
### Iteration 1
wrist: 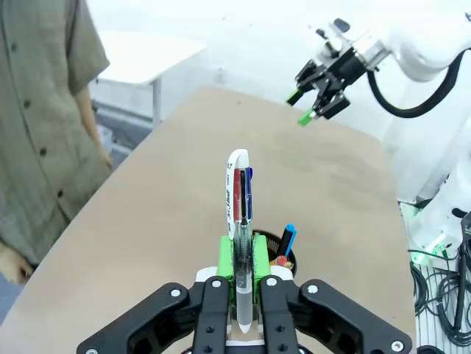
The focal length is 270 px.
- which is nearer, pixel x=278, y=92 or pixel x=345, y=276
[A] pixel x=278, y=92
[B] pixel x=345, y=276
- B
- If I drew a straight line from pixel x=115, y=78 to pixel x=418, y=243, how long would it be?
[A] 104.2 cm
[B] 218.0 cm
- A

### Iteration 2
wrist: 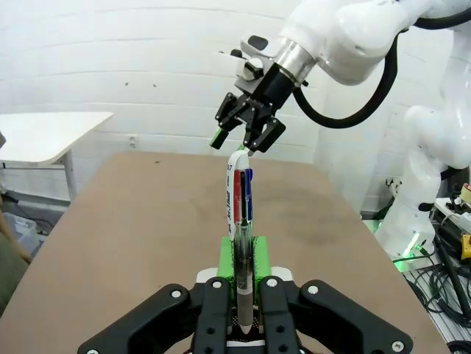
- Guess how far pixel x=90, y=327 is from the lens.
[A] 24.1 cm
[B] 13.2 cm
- A
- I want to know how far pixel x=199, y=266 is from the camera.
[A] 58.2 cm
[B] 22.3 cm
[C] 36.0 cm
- C

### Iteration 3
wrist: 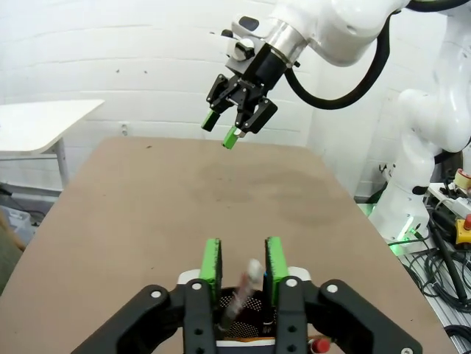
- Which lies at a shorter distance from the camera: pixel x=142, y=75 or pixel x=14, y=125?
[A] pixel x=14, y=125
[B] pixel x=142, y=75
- A
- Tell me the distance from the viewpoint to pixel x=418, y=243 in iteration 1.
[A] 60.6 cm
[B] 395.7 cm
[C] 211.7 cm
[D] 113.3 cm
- A
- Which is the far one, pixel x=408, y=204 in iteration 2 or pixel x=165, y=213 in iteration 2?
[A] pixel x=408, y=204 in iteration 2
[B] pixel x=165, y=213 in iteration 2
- A
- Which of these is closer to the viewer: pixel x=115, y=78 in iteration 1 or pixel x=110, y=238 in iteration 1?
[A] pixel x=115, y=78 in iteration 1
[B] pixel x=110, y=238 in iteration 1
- B
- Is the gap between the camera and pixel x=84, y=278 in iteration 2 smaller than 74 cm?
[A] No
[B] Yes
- B
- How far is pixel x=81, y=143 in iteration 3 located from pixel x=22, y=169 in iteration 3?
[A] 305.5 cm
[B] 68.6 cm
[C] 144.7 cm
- B
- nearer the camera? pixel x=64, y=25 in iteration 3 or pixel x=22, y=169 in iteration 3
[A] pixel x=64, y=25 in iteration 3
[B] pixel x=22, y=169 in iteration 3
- A
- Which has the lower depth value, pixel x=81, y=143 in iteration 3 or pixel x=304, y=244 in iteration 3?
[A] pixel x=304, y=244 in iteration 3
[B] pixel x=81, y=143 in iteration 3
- A
